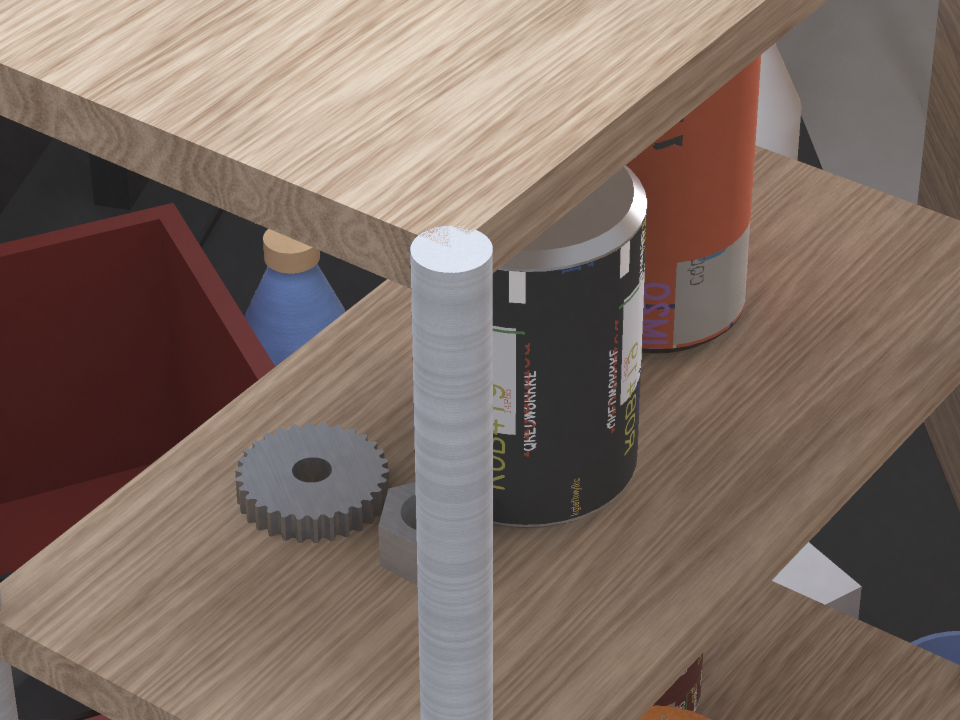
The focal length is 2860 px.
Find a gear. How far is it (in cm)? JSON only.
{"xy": [315, 504], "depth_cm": 92.4}
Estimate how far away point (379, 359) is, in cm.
100.2
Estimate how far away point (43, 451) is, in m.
1.620
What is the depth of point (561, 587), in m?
0.907
